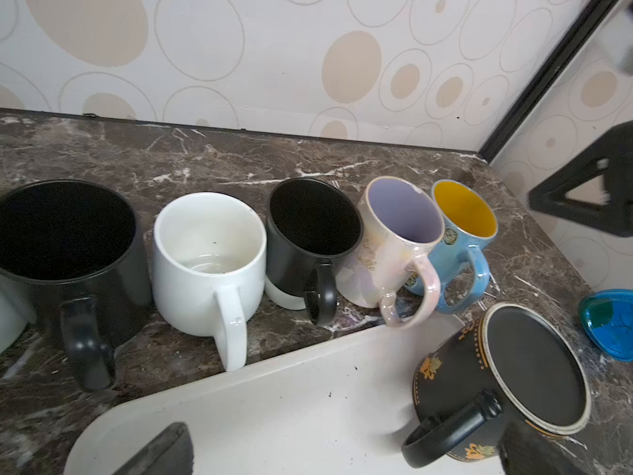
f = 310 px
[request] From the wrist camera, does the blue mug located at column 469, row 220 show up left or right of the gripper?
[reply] right
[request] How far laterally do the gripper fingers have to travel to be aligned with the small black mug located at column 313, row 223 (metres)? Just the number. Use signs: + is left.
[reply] 0.03
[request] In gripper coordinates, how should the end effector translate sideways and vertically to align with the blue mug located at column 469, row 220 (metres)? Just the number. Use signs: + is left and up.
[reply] [-0.15, -0.04]
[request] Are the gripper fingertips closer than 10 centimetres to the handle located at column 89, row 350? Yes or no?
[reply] No
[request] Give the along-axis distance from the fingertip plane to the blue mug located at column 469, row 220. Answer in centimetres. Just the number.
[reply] 31
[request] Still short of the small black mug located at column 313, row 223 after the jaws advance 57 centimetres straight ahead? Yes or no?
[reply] No
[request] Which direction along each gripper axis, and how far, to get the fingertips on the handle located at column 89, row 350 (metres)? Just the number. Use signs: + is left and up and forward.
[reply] [0.15, -0.04, 0.08]
